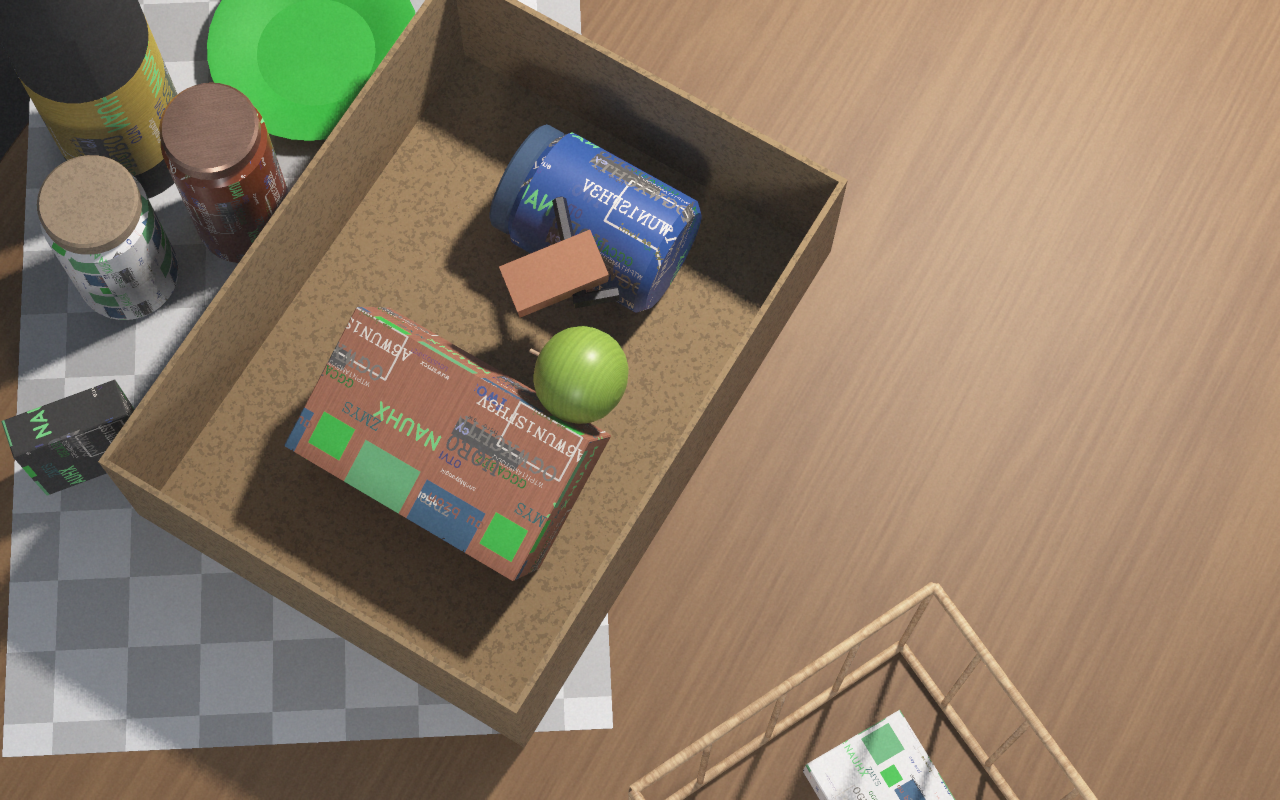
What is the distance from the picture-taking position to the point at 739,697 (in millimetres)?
1431

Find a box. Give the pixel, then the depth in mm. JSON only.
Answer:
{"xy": [446, 441], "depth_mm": 1395}

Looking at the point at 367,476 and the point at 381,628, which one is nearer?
the point at 381,628

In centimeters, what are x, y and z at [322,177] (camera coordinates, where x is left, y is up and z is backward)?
(20.6, 14.4, -143.9)

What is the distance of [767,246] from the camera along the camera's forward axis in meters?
1.527

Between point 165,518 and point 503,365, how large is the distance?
9.75 inches

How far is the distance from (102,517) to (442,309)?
265mm

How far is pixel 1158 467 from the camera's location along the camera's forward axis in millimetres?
1483

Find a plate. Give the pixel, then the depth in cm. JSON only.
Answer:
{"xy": [302, 56], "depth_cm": 156.9}

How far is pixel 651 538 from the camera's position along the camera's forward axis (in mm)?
1453

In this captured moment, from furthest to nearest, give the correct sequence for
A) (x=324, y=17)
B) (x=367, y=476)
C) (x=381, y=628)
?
(x=324, y=17) → (x=367, y=476) → (x=381, y=628)

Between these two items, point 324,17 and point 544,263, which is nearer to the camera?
point 544,263

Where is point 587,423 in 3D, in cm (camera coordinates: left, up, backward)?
(3.4, -1.5, -143.5)

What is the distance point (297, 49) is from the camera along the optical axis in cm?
157.1

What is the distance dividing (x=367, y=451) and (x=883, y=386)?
1.156 ft

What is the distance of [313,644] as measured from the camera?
143.9cm

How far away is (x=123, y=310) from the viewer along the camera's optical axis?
4.875 ft

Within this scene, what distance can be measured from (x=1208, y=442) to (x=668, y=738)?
0.414 meters

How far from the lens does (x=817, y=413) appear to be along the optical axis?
1493mm
